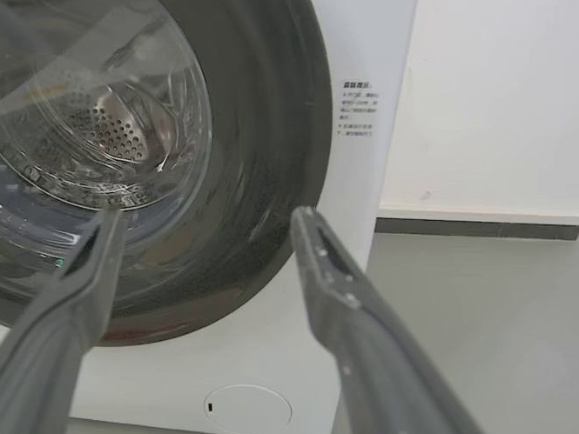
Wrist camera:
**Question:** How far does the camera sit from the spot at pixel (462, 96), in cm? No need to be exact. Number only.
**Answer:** 101

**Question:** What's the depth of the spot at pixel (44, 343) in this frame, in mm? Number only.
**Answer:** 75

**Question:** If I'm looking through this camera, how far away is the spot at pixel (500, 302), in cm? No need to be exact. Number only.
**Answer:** 96

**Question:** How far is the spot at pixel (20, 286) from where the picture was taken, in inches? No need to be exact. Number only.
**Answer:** 18

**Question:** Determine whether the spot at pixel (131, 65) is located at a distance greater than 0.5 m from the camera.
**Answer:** no

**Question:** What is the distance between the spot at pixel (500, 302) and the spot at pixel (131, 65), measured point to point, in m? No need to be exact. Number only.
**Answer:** 0.86

